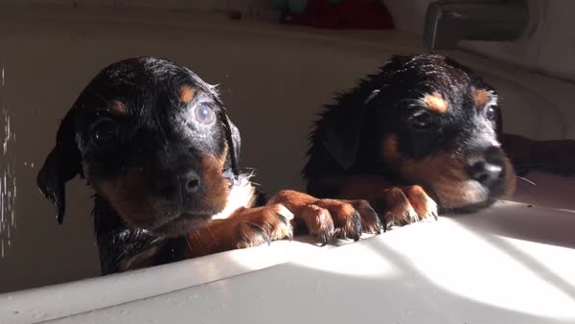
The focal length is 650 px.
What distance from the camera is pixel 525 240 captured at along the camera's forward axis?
0.57 m

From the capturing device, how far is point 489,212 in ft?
2.01

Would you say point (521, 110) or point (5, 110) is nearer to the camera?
point (521, 110)

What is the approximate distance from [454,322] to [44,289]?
0.95 ft

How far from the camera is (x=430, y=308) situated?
452 mm

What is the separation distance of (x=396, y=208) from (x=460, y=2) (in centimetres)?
26

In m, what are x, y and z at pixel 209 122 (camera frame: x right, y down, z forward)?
(-0.07, -0.04, 0.60)

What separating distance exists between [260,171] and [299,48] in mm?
294

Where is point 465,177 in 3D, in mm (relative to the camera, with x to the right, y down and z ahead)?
(174, 15, 633)

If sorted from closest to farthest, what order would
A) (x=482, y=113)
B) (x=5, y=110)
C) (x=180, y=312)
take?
(x=180, y=312), (x=482, y=113), (x=5, y=110)

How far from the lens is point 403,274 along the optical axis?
1.63ft

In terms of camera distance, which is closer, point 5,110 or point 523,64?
point 523,64

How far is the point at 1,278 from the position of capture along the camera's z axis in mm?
761

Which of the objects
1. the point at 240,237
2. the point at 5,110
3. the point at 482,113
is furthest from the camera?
the point at 5,110

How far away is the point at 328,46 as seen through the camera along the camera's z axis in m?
0.86

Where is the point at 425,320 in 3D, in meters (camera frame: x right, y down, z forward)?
(0.09, 0.11, 0.44)

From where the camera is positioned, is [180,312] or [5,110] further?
[5,110]

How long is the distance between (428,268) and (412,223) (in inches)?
3.8

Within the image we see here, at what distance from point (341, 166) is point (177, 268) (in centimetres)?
22

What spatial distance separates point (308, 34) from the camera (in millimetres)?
938

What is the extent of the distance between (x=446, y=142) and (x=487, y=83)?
3.9 inches

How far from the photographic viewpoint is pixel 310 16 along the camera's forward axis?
1002mm

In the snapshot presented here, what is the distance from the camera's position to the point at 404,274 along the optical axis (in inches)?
19.5
